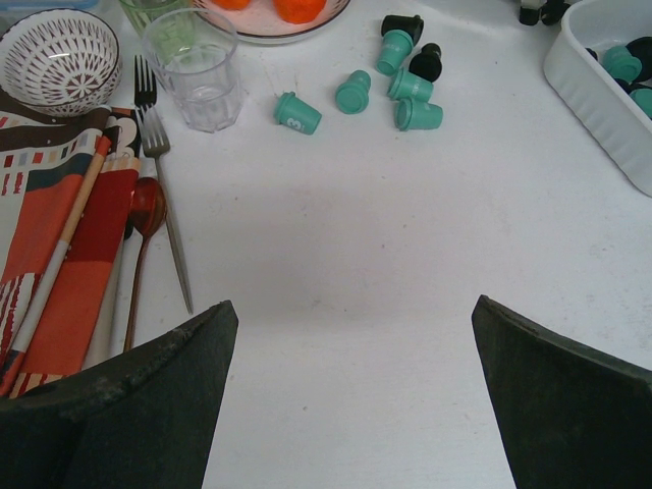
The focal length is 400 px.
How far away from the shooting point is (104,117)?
387mm

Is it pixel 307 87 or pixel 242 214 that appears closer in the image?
pixel 242 214

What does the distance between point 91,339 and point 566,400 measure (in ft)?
1.11

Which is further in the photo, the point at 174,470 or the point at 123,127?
the point at 123,127

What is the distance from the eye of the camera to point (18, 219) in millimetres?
358

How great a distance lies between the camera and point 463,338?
355 millimetres

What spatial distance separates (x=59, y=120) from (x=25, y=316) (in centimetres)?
20.7

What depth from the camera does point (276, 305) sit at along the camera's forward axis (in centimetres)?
35.8

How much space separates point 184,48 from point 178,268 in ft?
0.73

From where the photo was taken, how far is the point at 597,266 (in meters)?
0.39

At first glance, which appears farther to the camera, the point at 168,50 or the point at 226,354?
the point at 168,50

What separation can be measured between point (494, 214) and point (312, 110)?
0.707 ft

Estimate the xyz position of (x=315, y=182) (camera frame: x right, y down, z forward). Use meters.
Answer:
(-0.012, -0.065, 0.407)

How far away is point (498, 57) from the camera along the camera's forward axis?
0.49 metres

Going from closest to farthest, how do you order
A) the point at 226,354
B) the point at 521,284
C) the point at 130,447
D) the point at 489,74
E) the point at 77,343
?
1. the point at 130,447
2. the point at 226,354
3. the point at 77,343
4. the point at 521,284
5. the point at 489,74

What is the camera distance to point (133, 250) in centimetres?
36.9

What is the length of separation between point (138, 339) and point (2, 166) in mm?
220

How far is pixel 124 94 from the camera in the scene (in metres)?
0.43

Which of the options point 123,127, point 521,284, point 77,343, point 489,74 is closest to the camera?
point 77,343

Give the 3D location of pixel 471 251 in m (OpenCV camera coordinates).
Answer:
(0.140, 0.005, 0.387)

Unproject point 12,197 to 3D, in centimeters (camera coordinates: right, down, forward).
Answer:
(-29.2, -4.6, 36.6)

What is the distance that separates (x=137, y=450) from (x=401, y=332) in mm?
299

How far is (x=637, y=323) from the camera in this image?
0.37m
